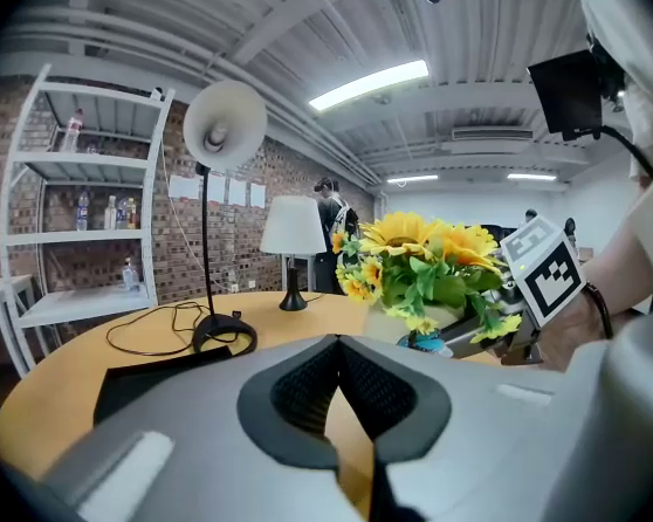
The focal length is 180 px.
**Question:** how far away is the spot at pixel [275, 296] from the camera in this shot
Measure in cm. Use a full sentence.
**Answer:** From the lens, the spot at pixel [275, 296] is about 68.1 centimetres away.

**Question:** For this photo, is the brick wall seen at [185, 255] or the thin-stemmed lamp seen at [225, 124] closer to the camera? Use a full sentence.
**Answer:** In the comparison between the brick wall seen at [185, 255] and the thin-stemmed lamp seen at [225, 124], the closer to the camera is the thin-stemmed lamp.

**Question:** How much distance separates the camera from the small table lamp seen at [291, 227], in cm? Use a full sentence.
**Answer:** The small table lamp seen at [291, 227] is at a depth of 48.6 centimetres.

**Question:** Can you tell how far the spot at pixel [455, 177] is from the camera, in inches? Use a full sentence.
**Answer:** The z-distance from the camera to the spot at pixel [455, 177] is 142.6 inches.

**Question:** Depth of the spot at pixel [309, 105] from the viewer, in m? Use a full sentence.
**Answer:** The camera sees the spot at pixel [309, 105] at a depth of 2.053 metres.

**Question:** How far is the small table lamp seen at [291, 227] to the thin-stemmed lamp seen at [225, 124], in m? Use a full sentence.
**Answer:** Going straight from the small table lamp seen at [291, 227] to the thin-stemmed lamp seen at [225, 124] covers 0.298 metres.

